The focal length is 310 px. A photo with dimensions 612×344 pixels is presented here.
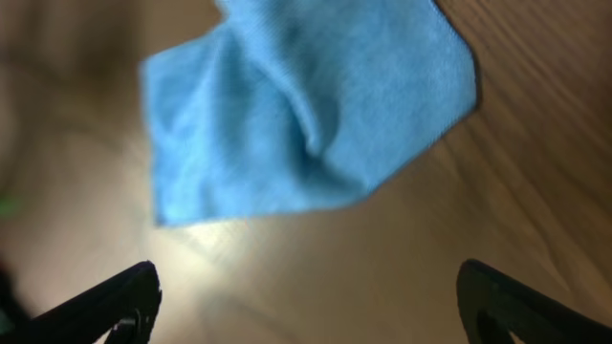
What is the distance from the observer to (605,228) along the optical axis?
21.2 cm

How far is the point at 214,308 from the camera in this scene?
0.275m

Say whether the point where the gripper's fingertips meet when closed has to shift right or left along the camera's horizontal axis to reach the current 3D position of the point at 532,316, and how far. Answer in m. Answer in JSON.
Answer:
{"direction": "right", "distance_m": 0.049}

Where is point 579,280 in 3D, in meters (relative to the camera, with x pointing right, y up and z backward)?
(0.196, -0.078, -0.218)

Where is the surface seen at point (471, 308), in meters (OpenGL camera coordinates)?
(0.048, -0.039, -0.087)

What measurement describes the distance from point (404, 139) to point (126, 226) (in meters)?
0.255

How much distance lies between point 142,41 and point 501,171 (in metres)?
0.304

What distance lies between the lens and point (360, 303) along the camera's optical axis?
0.250 m

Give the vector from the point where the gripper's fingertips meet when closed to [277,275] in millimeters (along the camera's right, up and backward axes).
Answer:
(-21, -54, -166)

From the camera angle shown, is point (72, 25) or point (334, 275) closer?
point (334, 275)

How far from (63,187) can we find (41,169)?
0.097 feet

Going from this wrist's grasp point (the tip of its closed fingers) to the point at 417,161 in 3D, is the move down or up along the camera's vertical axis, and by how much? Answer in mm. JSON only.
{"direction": "up", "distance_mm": 42}

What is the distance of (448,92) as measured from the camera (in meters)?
0.219

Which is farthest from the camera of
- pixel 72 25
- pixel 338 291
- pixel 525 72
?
pixel 72 25

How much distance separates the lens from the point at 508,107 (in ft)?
0.710

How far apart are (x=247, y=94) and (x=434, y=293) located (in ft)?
0.693

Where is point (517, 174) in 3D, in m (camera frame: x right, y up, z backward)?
(0.153, -0.003, -0.219)

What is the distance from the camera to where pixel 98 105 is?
0.913 ft

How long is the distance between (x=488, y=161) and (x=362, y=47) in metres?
0.123

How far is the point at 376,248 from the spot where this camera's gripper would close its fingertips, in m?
0.161

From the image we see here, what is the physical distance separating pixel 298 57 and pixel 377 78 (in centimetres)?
6.1

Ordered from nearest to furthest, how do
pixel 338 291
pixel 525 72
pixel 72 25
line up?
1. pixel 525 72
2. pixel 338 291
3. pixel 72 25

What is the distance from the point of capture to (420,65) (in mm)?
223

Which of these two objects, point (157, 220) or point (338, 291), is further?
point (157, 220)

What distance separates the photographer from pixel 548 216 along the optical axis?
0.715 feet

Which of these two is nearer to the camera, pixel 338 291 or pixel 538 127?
pixel 538 127

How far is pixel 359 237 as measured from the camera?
24.5 cm
